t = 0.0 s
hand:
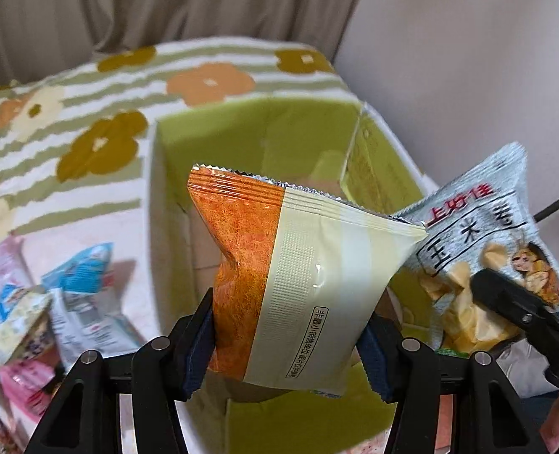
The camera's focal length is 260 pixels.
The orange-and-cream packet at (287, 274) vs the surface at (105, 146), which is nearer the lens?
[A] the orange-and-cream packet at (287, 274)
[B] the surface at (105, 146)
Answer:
A
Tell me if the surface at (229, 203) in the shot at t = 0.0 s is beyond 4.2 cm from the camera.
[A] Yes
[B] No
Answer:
A
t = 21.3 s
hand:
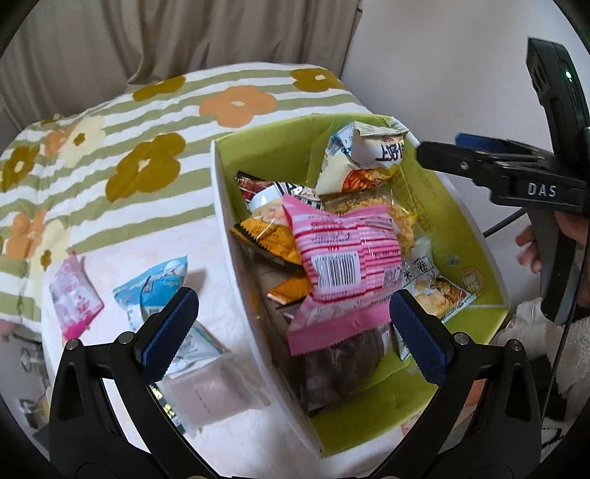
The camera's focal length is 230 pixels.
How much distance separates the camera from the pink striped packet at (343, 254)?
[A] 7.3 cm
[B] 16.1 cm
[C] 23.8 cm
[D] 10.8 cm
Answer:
B
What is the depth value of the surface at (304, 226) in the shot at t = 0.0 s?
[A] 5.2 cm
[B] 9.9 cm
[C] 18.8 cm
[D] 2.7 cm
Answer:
B
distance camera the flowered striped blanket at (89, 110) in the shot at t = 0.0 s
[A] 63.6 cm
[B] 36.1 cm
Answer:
A
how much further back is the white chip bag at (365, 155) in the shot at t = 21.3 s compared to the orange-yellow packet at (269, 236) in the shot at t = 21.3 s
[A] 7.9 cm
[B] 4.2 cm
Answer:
B
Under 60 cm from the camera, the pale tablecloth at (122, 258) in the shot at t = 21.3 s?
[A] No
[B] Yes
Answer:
B
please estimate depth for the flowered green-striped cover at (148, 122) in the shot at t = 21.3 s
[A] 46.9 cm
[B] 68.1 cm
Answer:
B
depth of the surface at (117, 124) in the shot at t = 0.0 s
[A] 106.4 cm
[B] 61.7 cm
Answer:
B
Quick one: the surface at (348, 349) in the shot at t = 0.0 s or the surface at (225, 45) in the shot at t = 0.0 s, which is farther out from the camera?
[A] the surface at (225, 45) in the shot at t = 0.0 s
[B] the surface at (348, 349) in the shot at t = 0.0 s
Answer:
A
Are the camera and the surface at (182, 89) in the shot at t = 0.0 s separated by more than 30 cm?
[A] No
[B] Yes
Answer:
B
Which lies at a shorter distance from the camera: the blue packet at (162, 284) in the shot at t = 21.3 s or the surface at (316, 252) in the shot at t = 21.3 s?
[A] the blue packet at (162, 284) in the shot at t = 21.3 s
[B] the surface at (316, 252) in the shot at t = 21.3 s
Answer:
B
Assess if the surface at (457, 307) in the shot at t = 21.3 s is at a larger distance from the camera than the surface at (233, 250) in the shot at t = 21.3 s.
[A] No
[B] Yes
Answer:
B
